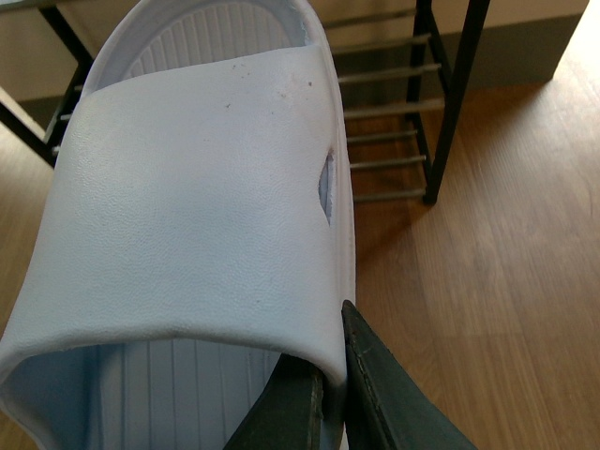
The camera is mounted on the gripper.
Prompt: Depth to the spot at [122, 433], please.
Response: 10.9 centimetres

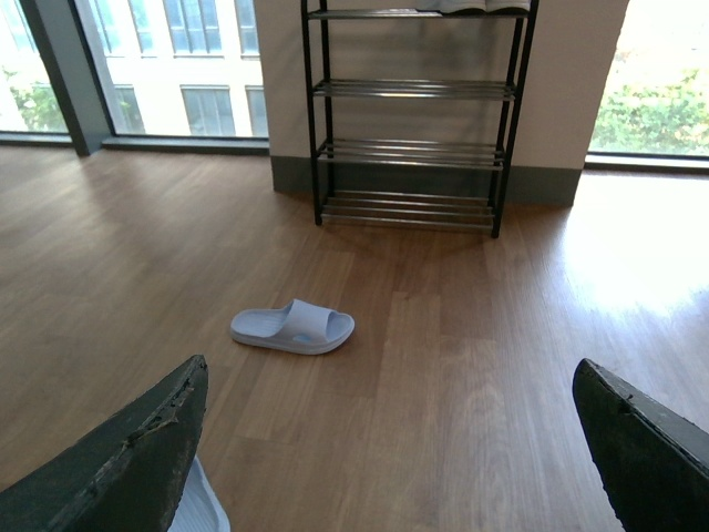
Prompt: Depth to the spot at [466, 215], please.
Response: 129.8 centimetres

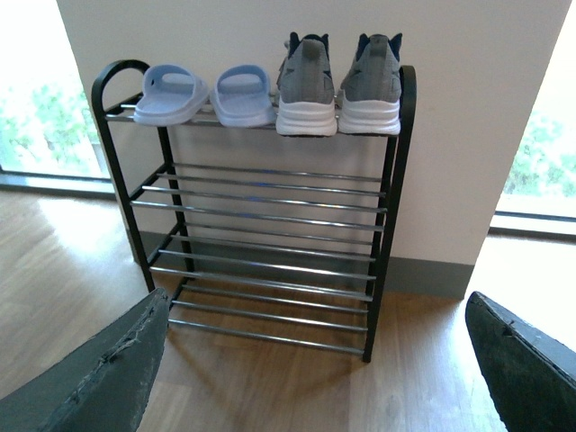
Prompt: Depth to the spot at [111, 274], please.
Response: 108.5 centimetres

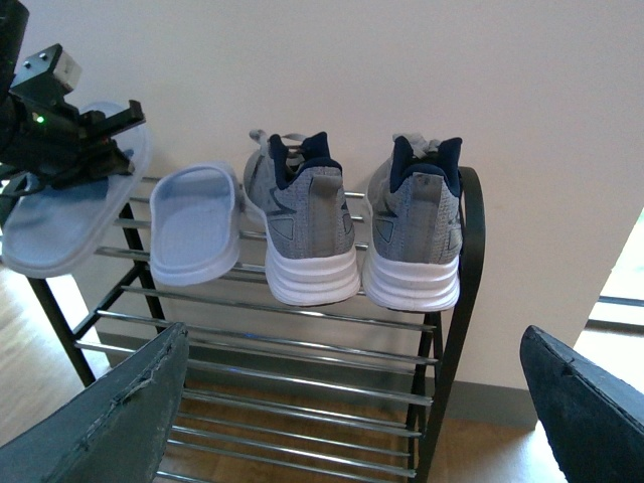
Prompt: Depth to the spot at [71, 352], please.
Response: 62.5 centimetres

